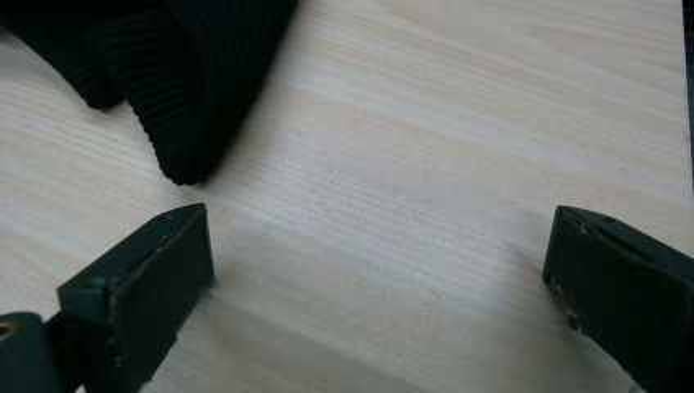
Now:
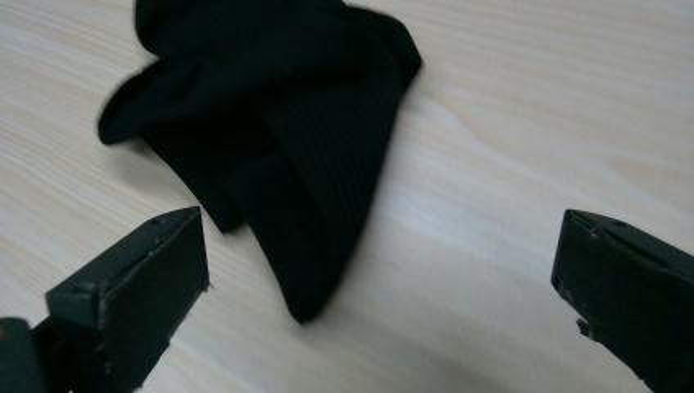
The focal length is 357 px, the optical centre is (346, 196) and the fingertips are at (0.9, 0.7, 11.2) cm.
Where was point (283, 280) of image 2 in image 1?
[162, 150]
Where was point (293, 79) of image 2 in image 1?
out of view
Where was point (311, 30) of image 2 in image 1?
out of view
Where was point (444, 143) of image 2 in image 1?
[355, 17]
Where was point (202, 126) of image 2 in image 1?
out of view
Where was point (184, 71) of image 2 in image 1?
out of view
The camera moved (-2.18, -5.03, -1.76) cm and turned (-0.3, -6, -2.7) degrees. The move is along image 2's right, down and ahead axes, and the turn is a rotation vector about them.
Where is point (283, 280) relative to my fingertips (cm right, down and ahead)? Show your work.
Same point in image 1: (162, 150)
Lens distortion: small
Corrected for the turn = (162, 150) rotated by (0.3, 6, 2.7) degrees = (209, 143)
Shift in y = 143 − 280 = -137 px
Pixels from centre = 143 − 196 = -53 px
Depth = (focal length × move down − pixels from centre × move ahead) / shift = (357 × (-5.03) − (-53) × (-1.76)) / (-137) = (-1795.71 − 93.28) / (-137) = -1888.99 / (-137) = 13.8 cm
Right of the camera = (x − centre x) × depth / focal length = (283 − 346) × 13.8 / 357 = -2.4 cm
Down from the camera = (y − centre y) × depth / focal length = (280 − 196) × 13.8 / 357 = 3.2 cm
Offset = (right, down, depth) − fingertips = (-2.4, 3.2, 13.8) − (0.9, 0.7, 11.2) = (-3.3, 2.5, 2.6) cm
Would the fingertips close on that exact spot? no
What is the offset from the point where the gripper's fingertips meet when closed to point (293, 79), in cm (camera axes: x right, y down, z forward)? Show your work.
Same point in image 1: out of view, so can't triangulate
Depth by eye ≈ 16.0 cm
Right of the camera = (x − centre x) × depth / focal length = (293 − 346) × 16.0 / 357 = -2.4 cm
Down from the camera = (y − centre y) × depth / focal length = (79 − 196) × 16.0 / 357 = -5.2 cm
Offset = (right, down, depth) − fingertips = (-2.4, -5.2, 16.0) − (0.9, 0.7, 11.2) = (-3.3, -5.9, 4.8) cm
Would the fingertips close on that exact spot? no
